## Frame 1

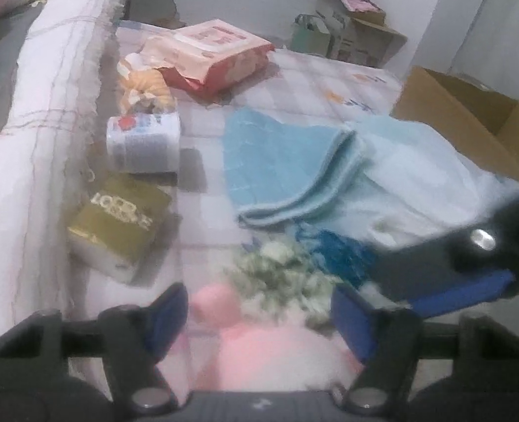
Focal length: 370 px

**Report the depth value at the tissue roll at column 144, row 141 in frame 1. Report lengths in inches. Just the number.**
11.3

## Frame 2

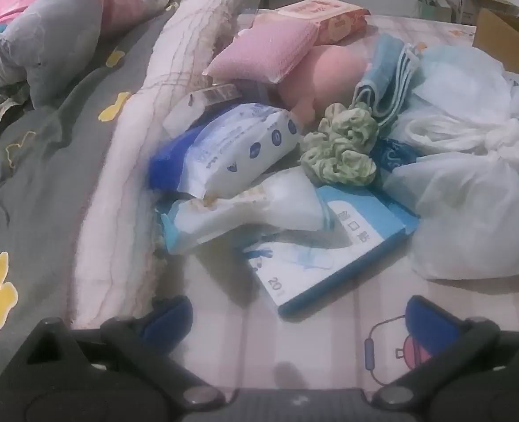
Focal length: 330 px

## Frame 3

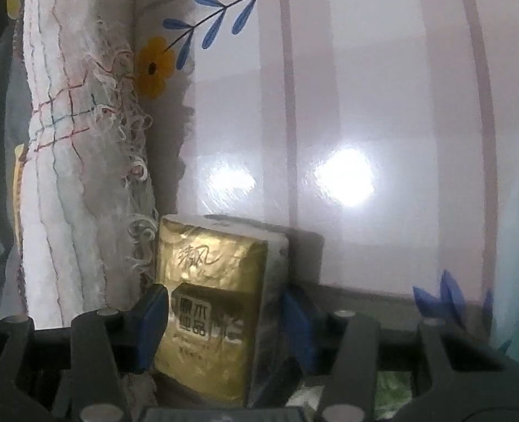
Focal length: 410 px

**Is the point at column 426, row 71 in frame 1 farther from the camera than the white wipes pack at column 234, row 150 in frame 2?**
yes

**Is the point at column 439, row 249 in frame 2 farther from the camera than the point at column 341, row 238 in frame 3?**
yes

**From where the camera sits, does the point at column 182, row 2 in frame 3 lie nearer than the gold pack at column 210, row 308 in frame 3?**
no

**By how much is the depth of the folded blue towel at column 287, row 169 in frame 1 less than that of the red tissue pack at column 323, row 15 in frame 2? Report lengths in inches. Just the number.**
3.9

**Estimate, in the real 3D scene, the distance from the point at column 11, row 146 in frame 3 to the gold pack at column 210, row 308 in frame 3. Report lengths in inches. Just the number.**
8.9

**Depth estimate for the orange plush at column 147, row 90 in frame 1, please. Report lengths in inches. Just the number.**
14.1

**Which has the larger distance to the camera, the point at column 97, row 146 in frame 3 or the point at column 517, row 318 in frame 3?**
point at column 97, row 146 in frame 3

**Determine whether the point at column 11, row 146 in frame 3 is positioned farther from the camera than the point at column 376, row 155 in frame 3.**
yes

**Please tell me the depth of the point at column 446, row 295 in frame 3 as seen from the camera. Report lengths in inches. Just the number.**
4.9

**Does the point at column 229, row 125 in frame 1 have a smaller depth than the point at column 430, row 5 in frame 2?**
yes

